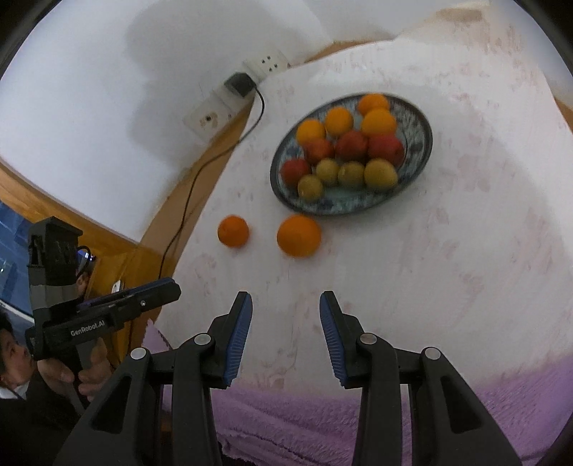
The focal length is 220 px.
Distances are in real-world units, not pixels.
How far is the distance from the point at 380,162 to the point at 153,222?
53.5 centimetres

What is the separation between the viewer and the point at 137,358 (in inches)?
2.36

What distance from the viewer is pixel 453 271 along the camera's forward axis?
0.12 m

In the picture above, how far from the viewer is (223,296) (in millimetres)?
234

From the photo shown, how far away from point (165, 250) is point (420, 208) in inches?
16.09

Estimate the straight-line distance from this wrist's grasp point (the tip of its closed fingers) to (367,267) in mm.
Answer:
69

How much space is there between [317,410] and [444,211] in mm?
175

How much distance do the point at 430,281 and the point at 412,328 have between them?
1.34 inches

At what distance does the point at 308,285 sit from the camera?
18.2 centimetres

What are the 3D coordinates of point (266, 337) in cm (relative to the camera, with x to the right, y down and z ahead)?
(-1.7, 8.6, 18.3)

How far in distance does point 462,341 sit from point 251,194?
271 millimetres

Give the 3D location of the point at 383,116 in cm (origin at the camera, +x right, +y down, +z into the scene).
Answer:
(8.8, -11.2, 16.5)

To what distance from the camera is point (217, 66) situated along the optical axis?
34.4 cm

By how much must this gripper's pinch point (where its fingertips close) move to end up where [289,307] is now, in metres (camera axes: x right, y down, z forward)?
(0.002, 0.020, 0.054)

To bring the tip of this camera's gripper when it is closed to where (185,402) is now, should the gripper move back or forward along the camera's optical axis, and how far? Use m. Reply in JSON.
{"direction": "back", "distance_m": 0.083}

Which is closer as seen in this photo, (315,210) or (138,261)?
(315,210)

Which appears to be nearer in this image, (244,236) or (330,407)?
(330,407)

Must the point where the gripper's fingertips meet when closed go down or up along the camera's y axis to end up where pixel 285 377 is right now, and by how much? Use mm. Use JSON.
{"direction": "down", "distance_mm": 77}

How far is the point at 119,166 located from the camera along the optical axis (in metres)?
0.38

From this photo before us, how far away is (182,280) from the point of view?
0.30 meters

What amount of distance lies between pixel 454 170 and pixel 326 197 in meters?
0.12

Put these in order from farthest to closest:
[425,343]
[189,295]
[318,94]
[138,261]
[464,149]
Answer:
[138,261] > [318,94] > [189,295] > [464,149] > [425,343]

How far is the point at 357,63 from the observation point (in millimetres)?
270

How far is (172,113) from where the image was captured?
1.217 feet

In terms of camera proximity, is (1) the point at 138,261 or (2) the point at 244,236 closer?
(2) the point at 244,236

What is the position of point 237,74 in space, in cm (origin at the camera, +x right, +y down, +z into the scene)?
(-9.7, -32.7, 34.0)

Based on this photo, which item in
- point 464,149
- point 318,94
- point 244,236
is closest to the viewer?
point 464,149
